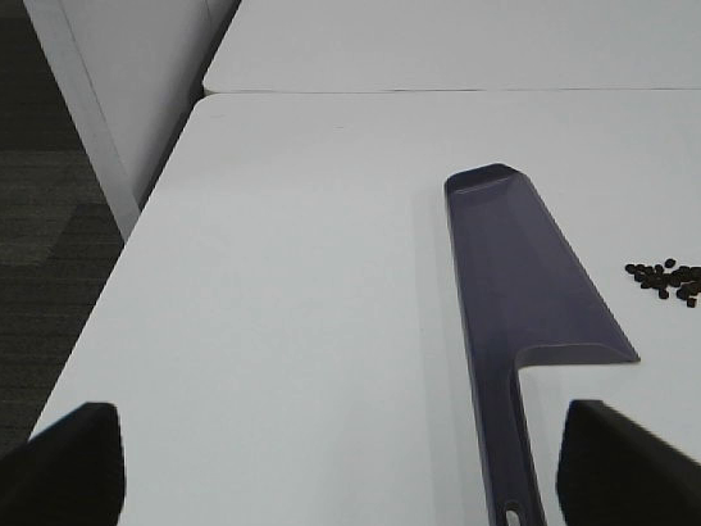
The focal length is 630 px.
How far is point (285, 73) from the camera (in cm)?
70.3
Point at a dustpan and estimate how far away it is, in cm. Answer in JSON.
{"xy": [529, 276], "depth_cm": 47.7}
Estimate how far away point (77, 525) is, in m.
0.101
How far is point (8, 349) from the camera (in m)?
1.258
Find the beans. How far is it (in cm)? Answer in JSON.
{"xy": [693, 282], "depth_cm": 46.5}
